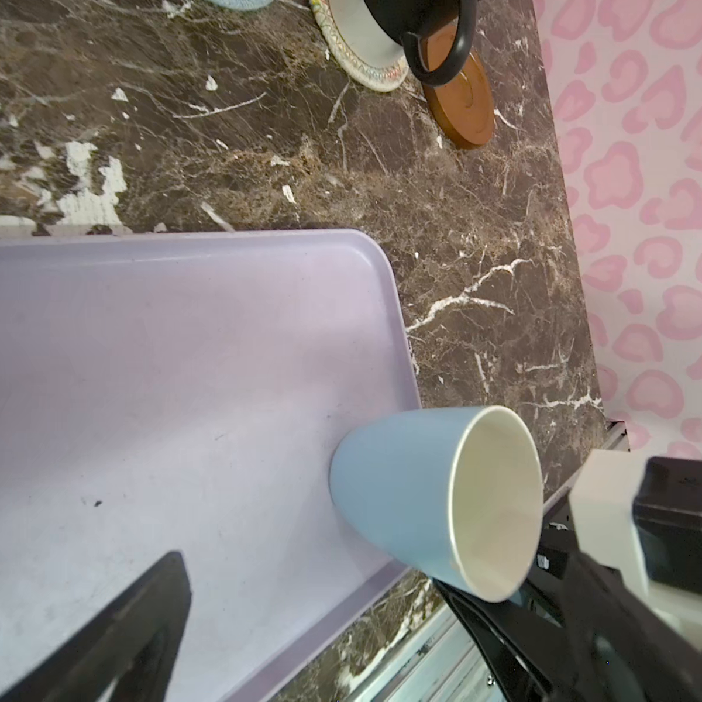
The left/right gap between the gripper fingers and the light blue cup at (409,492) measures 1.9 cm right.
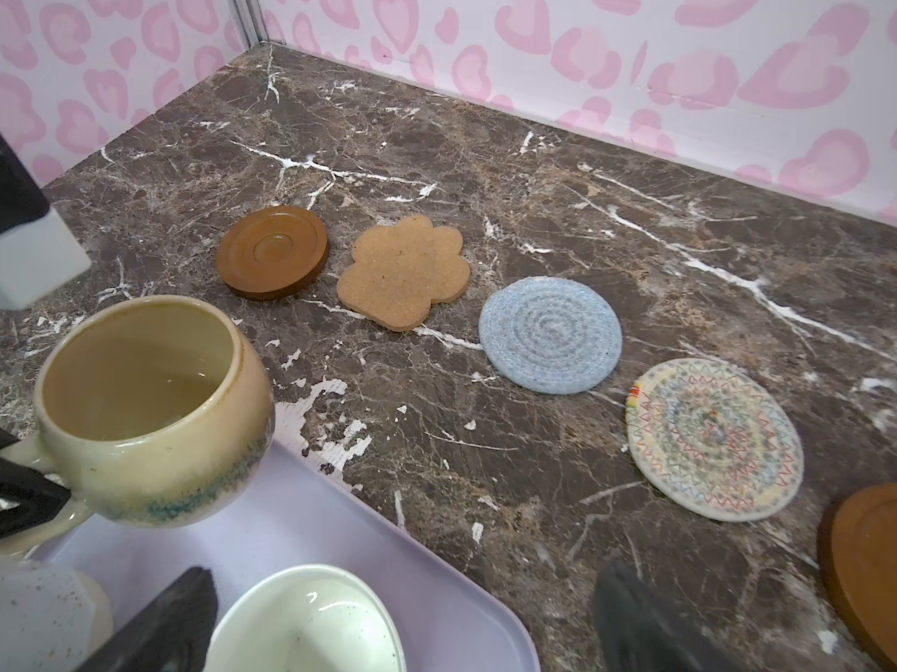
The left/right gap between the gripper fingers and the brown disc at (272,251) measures 12.0 cm left.
